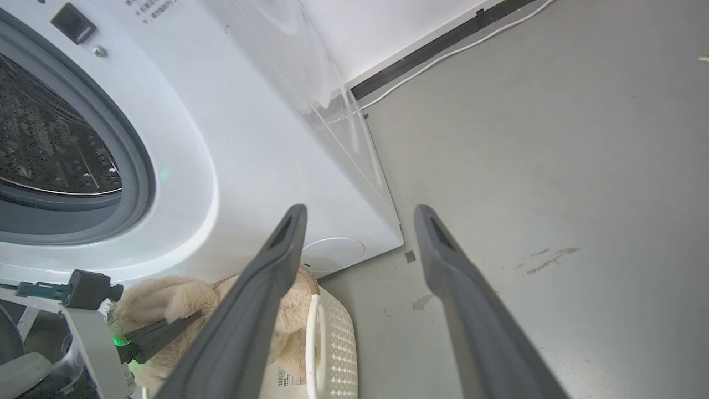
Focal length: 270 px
the point at <376, 189> or the point at <134, 49> nearer to camera point at <134, 49>
Give the depth of the point at <508, 115> relative to the camera. Measure in centimetres. Roughly is fine. 56
Which is closer to where the photo was taken from, the point at <641, 271> or the point at <246, 137>? point at <246, 137>
what is distance of the point at <245, 105> to the camera
Measure in centimetres. Roughly is fine. 25
